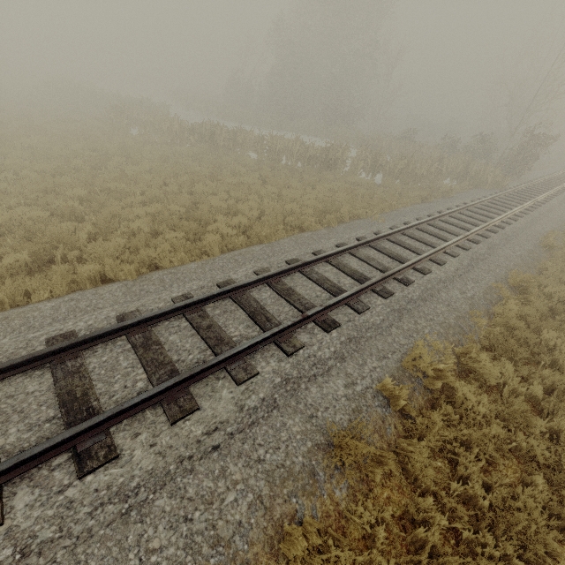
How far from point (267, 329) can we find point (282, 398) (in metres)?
1.36

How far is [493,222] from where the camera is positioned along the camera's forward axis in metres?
12.4

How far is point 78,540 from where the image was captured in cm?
285

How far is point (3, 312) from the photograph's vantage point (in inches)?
213

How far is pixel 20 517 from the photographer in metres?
2.84

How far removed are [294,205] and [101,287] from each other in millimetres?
7611

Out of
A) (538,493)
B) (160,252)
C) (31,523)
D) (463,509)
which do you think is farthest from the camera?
(160,252)

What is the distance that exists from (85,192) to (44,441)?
9.59 meters

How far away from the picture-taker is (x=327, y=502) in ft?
11.9

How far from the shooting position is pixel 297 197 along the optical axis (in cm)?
1300

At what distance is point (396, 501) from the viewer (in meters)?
3.94

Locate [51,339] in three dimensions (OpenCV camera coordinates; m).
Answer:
(-3.75, 0.92, 4.59)

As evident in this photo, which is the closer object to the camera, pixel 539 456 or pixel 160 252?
pixel 539 456

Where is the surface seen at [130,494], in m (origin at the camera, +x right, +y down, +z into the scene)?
(-1.71, 2.38, 3.17)

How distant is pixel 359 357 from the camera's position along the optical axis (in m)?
5.35

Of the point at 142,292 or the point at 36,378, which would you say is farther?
the point at 142,292

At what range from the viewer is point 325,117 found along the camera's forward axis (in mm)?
34844

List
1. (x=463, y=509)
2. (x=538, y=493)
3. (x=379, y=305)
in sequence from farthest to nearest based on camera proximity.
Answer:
(x=379, y=305)
(x=538, y=493)
(x=463, y=509)

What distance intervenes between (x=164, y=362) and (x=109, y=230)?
616 cm

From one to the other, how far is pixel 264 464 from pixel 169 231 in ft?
25.0

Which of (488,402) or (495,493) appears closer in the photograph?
(495,493)

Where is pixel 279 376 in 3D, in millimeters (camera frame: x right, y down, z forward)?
(-51, 1539, 4625)
